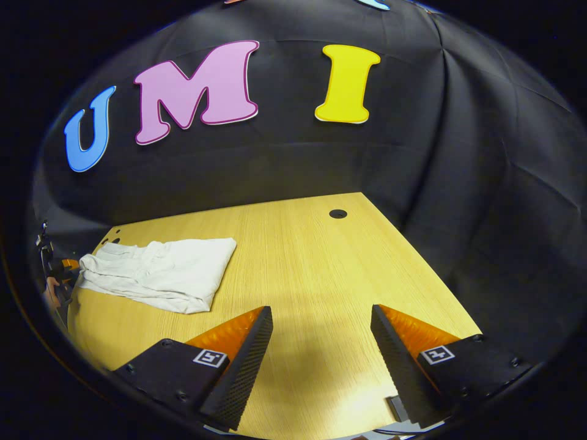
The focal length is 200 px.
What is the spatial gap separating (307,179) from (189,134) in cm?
41.3

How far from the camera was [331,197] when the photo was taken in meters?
0.71

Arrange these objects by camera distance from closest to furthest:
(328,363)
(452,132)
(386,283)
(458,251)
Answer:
(328,363)
(386,283)
(452,132)
(458,251)

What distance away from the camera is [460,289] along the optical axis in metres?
0.59

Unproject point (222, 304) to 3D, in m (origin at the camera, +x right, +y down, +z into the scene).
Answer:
(-0.144, 0.185, 0.339)

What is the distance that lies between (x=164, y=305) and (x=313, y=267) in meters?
0.35

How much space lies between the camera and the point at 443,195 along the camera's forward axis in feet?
1.85

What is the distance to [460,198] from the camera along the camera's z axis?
1.680 feet

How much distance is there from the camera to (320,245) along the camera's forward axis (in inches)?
18.75

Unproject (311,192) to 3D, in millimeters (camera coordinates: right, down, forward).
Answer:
(63, -110, 695)

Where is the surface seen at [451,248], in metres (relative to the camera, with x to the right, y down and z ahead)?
(0.630, 0.127, 0.596)

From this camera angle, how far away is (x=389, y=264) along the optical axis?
0.39 metres

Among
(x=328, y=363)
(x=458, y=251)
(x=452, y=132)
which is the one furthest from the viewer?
(x=458, y=251)

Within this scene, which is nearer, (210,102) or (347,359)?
(347,359)

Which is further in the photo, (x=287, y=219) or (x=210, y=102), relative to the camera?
(x=287, y=219)

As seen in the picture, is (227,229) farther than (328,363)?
Yes

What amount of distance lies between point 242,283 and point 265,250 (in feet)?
0.39

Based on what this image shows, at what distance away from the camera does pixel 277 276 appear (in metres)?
0.40

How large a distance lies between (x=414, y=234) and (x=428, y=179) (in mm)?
273

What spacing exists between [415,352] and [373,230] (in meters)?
0.48

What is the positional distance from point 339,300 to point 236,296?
0.661ft

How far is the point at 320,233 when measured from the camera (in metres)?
0.53

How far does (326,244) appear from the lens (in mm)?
479
